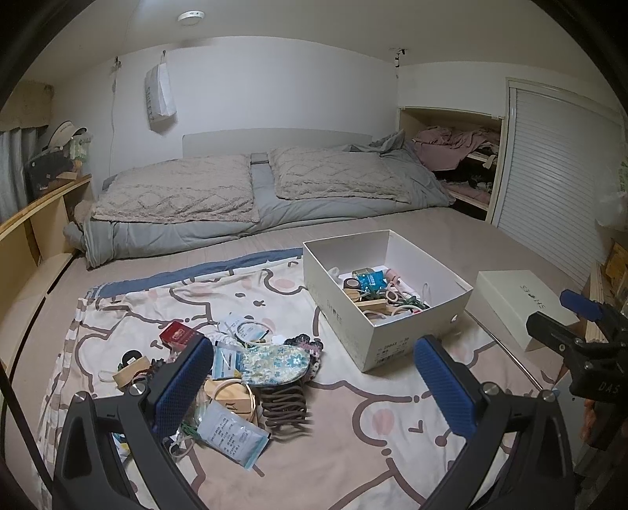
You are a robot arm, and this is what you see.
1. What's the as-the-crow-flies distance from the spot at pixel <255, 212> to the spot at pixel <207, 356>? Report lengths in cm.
87.1 centimetres.
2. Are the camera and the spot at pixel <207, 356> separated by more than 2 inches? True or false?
True.
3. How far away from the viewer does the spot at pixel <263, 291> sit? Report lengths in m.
0.575 metres.
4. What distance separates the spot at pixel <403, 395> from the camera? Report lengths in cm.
33.7 centimetres.
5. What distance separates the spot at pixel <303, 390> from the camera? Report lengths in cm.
35.4 centimetres.
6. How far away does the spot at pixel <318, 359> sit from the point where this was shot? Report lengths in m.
0.394 metres.
